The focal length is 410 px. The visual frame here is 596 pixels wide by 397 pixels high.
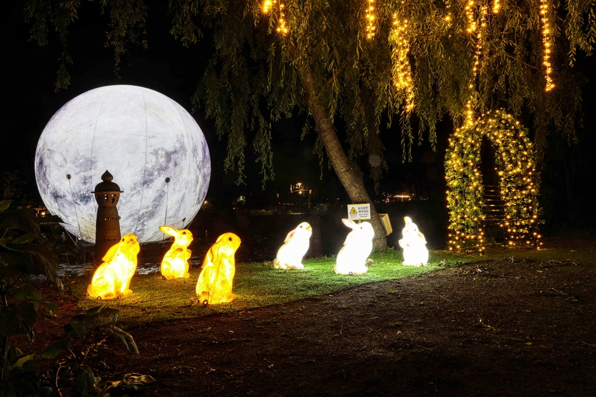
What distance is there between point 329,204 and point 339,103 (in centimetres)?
1510

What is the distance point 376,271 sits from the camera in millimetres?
7488

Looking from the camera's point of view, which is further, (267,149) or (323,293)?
(267,149)

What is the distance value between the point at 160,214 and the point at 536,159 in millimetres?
9117

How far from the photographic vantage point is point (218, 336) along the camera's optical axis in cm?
392

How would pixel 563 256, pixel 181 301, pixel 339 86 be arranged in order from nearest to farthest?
pixel 181 301 < pixel 339 86 < pixel 563 256

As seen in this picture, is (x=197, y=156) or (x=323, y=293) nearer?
(x=323, y=293)

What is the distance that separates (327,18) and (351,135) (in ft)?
14.7

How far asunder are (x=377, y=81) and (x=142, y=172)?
544 cm

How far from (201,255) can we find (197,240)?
3.14 m

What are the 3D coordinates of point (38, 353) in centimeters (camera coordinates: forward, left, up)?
(353, 223, -133)

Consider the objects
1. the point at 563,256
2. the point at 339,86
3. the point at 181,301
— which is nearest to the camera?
the point at 181,301

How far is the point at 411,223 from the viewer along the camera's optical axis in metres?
8.03

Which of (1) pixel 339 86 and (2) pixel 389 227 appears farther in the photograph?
(2) pixel 389 227

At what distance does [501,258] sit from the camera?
864 cm

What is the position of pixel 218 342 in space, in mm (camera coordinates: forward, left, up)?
(3738, 722, -1308)

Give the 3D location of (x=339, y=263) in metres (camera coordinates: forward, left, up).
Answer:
(7.20, -0.73, -1.13)

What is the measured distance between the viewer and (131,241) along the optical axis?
5.86m

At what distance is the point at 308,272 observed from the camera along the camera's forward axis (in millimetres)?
7496

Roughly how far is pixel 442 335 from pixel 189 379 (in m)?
2.30

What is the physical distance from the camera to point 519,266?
7484 mm

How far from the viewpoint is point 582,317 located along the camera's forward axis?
433cm

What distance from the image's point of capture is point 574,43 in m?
5.70
